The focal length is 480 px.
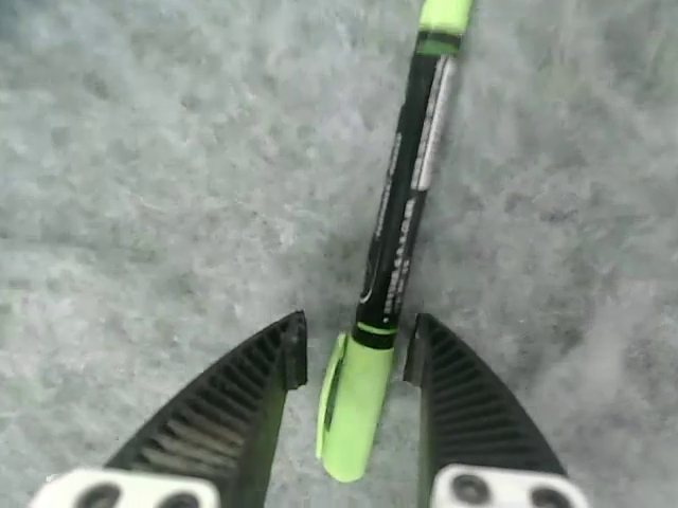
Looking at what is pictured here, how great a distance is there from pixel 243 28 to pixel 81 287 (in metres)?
0.075

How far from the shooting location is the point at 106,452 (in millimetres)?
134

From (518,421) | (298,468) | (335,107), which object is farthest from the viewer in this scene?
(298,468)

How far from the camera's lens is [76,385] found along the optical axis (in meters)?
0.128

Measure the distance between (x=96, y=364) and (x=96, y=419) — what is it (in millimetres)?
17

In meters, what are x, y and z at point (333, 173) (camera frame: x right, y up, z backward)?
(-0.004, 0.020, -0.117)

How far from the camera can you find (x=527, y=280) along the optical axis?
0.124 meters

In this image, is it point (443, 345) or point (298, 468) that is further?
point (298, 468)

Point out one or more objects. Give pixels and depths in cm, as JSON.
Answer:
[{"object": "black-and-green highlighter pen", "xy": [408, 222], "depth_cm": 11.3}, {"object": "grey felt table", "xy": [139, 159], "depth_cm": 11.5}]

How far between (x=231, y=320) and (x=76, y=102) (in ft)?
0.208

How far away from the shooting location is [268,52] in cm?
11.0

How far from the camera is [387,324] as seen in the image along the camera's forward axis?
0.118 m

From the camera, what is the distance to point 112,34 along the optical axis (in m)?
0.108

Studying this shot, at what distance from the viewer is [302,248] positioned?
0.399ft

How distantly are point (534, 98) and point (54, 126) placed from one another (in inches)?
4.46

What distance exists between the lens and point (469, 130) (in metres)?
0.116

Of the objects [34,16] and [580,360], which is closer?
[34,16]

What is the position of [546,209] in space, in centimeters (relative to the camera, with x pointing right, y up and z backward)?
(4.9, 1.1, -12.0)
